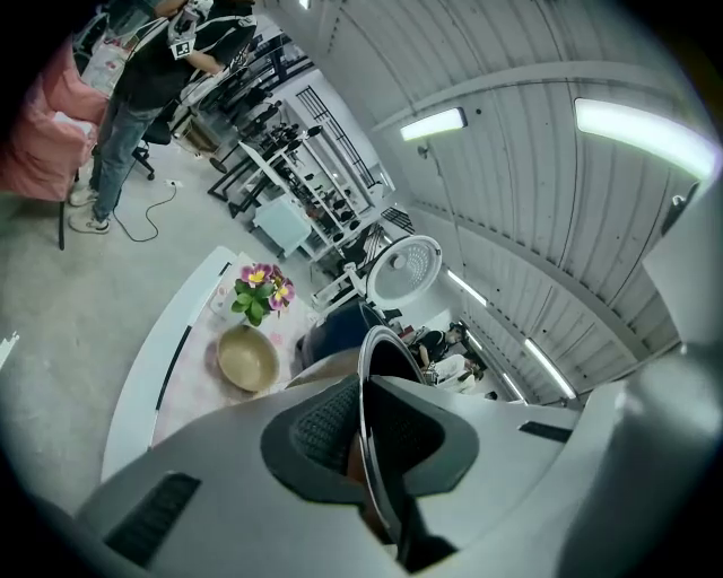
**Question:** Point to the tan bowl, then give the depth in m.
**Answer:** (249, 357), 0.3 meters

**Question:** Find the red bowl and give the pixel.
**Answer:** No red bowl in view

